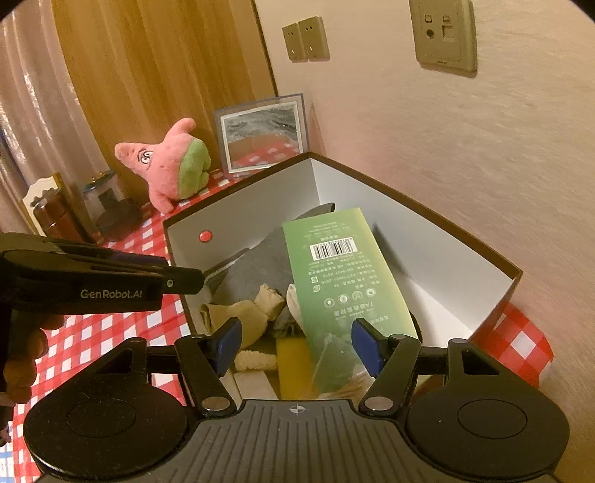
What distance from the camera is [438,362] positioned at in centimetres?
8.1

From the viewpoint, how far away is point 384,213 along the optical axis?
0.321 m

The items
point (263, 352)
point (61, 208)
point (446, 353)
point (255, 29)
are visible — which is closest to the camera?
point (446, 353)

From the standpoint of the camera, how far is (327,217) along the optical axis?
32.3 centimetres

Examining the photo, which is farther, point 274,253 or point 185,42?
point 185,42

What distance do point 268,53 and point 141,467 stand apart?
82.6 cm

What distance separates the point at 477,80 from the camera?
0.198 metres

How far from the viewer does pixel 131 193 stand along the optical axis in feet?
2.118

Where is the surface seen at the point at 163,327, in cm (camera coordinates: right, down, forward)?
(-20.0, 10.8, 37.6)

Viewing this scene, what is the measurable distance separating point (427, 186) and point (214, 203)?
30.8cm

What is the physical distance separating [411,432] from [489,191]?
31.3cm

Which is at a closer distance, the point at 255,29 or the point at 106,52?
the point at 106,52

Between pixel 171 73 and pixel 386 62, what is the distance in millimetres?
535

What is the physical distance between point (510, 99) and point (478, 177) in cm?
10.9

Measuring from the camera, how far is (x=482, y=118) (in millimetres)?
221

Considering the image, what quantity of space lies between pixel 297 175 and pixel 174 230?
20.5 cm

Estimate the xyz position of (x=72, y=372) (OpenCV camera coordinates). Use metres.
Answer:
(-0.387, 0.203, 0.333)

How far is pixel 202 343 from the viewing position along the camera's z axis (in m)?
0.094

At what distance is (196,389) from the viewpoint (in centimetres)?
6.2

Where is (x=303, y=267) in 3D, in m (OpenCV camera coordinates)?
(0.008, 0.012, 0.284)

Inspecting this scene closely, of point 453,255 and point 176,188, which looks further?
point 176,188

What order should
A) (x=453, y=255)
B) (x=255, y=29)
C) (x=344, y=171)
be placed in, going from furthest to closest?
1. (x=255, y=29)
2. (x=344, y=171)
3. (x=453, y=255)

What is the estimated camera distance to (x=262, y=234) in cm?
44.9
